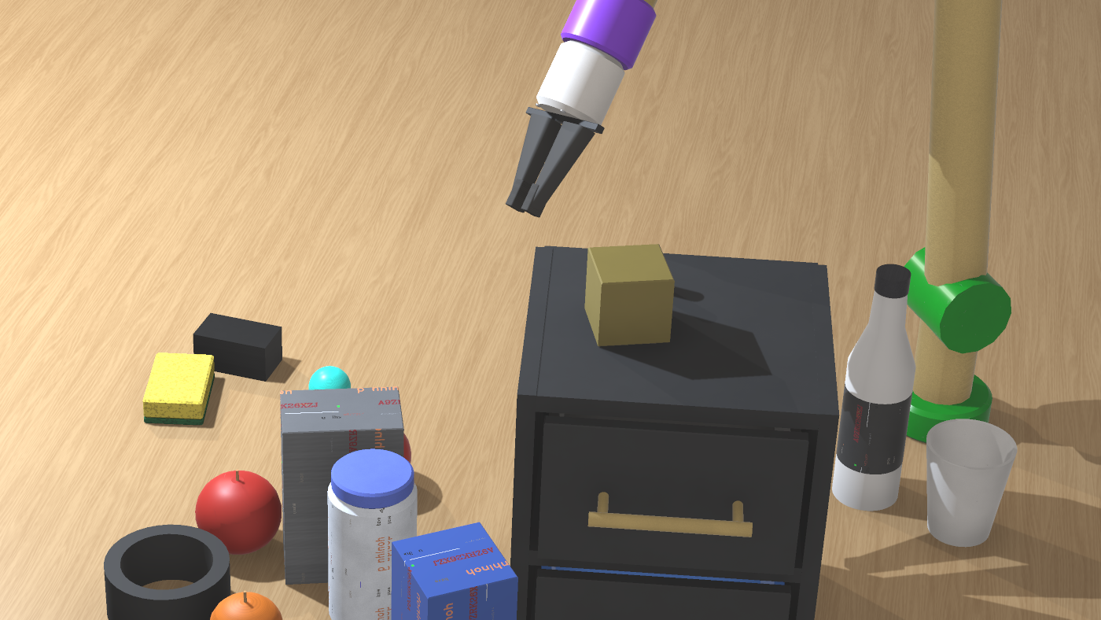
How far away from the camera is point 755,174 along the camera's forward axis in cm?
272.4

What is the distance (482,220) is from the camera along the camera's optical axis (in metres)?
2.606

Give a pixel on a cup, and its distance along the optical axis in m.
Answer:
[966, 479], 2.083 m

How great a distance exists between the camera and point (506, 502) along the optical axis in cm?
216.2

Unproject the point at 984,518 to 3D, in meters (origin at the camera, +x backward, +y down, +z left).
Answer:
(-2.116, 0.183, -0.380)

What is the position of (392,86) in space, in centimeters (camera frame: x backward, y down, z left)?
(-287.8, -26.6, 18.9)

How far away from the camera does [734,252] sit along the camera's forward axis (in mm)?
2569

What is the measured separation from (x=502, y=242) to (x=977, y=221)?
59.3 cm

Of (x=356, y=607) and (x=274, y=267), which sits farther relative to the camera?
(x=274, y=267)

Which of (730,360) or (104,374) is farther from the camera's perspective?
(104,374)

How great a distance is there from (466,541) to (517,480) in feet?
0.203

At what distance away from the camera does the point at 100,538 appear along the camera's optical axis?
6.863 ft

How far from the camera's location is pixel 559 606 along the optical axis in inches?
73.05

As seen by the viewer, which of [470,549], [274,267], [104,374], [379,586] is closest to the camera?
[470,549]

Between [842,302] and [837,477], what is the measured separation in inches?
13.74

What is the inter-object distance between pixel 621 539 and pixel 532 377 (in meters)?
0.143

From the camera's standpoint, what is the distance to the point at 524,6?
309.4 centimetres

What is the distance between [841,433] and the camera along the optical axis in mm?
2158
